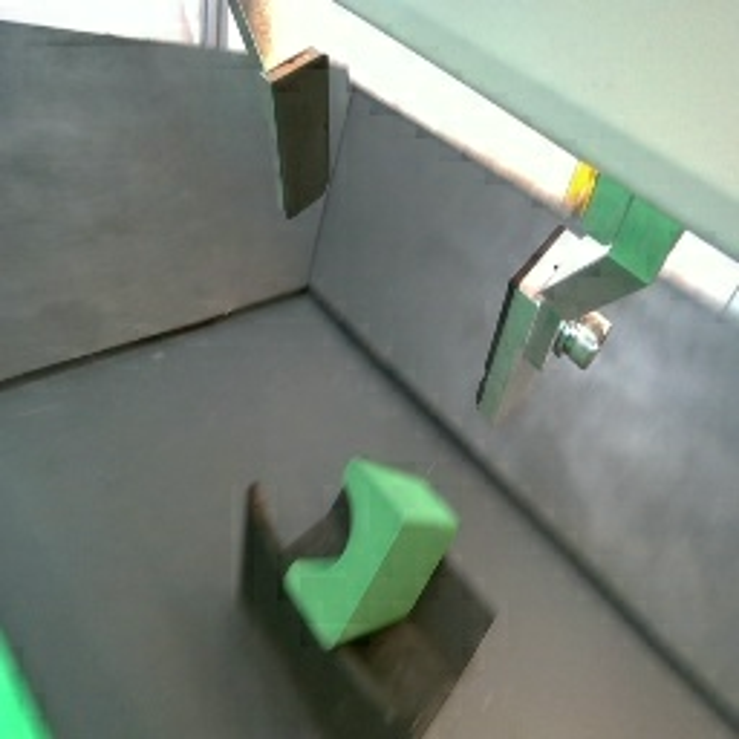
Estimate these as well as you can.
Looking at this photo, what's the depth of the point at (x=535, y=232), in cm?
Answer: 45.2 centimetres.
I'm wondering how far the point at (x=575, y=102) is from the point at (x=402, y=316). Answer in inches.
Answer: 16.2 inches.
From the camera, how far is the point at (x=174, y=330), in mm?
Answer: 423 millimetres.
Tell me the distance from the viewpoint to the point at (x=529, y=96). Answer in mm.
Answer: 68 millimetres.
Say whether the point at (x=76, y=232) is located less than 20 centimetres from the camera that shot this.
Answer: No.
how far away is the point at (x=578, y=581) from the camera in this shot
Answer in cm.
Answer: 35.8 centimetres.
